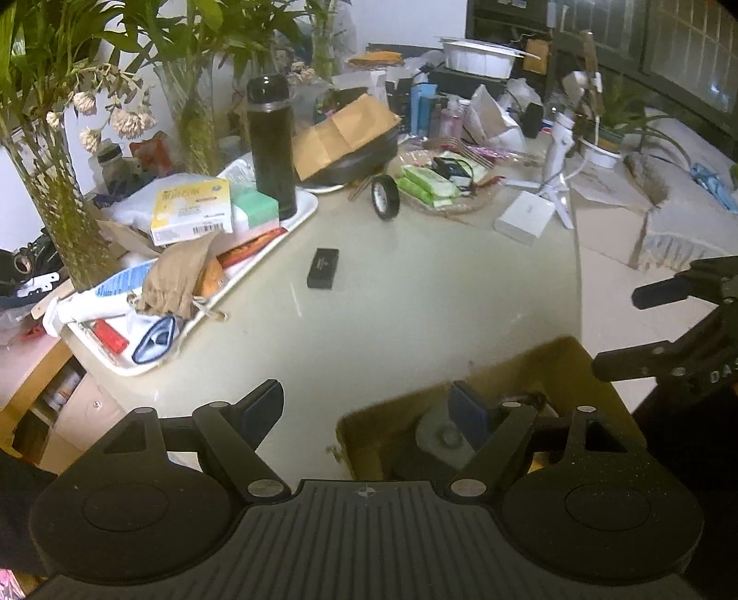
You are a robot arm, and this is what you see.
- Could you estimate how far pixel column 188, row 394 is from the camera?
- ~32 cm
- Could you estimate how far pixel column 471, row 183 is from the camera?
- ~61 cm
- Could you estimate how far pixel column 176, row 56 is from the camera?
- ~34 cm
- Could you estimate how far pixel column 385, row 225 is from the camera?
- ~54 cm
- Could you estimate how far pixel column 545, row 322 is from the camera?
- ~40 cm
- Could you estimate how far pixel column 123, row 325 is from the camera?
- ~37 cm
- So is pixel column 303, row 467 further from the camera than 10 cm, would you say?
- Yep
